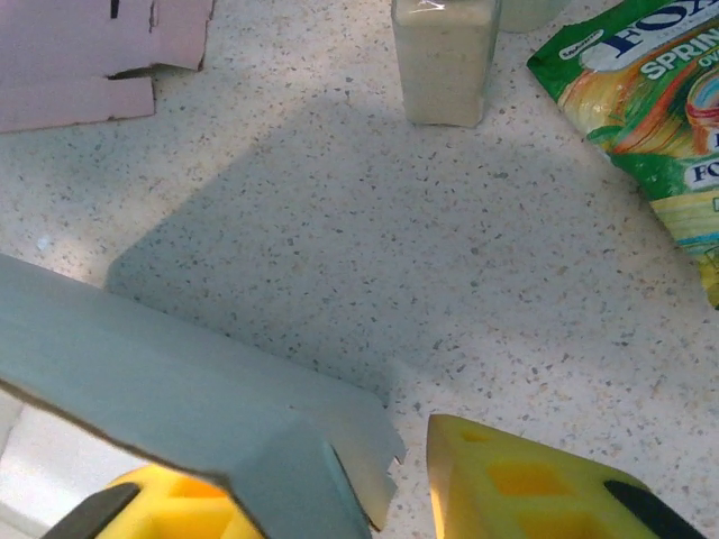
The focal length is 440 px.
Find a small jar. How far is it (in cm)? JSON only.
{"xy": [445, 38], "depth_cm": 17.6}
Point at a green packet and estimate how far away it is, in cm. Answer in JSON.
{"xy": [630, 73], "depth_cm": 20.9}
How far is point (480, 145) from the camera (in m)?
0.241
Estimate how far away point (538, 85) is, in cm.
24.3
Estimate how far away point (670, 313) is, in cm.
20.6
